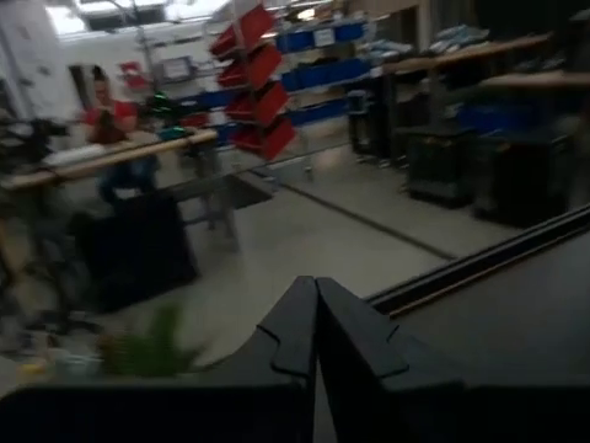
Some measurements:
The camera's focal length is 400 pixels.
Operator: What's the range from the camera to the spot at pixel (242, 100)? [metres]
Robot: About 3.80 meters
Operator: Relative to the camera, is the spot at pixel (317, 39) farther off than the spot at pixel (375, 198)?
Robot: Yep
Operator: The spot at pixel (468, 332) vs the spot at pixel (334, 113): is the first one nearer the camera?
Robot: Yep
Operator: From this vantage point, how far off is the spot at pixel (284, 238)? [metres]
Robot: About 2.83 meters
